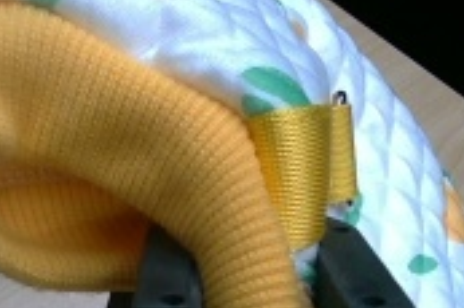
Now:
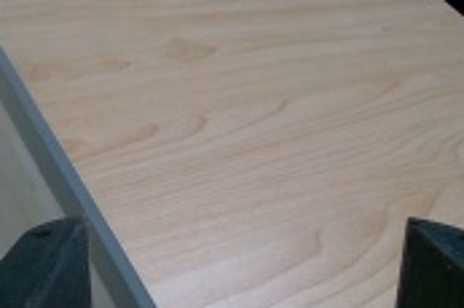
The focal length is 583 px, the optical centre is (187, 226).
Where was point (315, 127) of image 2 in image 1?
hidden
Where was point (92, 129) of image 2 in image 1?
out of view
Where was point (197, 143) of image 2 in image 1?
hidden
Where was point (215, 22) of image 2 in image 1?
hidden
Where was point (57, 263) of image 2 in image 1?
on the gripper
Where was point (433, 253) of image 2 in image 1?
on the gripper
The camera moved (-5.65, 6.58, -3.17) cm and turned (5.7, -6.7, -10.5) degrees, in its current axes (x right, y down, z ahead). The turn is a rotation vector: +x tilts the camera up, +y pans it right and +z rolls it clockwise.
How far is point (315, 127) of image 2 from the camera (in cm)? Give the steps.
In image 1: hidden, so can't triangulate
Depth ~ 36.7 cm
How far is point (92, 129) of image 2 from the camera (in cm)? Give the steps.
In image 1: out of view, so can't triangulate
Depth ~ 31.2 cm
